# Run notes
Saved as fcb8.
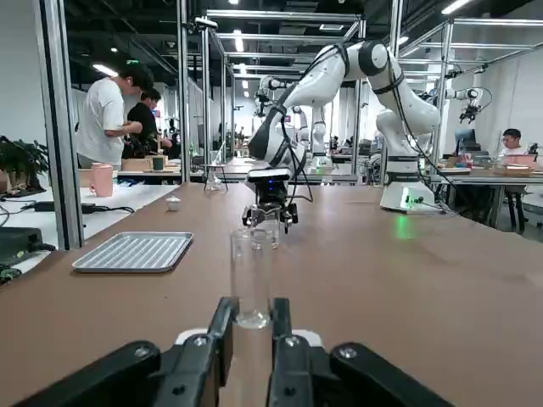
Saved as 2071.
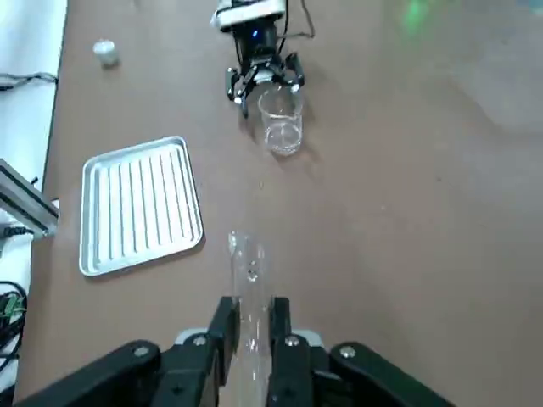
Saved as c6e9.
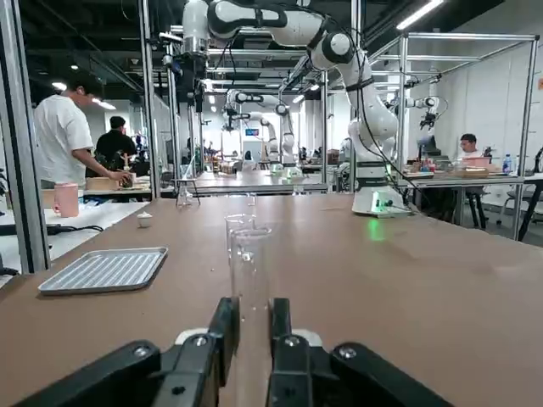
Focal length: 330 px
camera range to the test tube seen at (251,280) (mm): 144
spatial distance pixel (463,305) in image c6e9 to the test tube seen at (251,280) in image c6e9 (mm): 502
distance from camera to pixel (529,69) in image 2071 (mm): 701
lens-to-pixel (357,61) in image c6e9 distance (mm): 1081
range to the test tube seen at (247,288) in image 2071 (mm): 143
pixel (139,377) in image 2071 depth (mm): 98
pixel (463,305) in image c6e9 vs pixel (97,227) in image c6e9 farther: pixel (97,227) in image c6e9
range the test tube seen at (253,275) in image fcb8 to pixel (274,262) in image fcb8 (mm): 568
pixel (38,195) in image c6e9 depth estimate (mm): 691
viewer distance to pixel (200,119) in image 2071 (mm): 687
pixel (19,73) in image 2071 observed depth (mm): 841
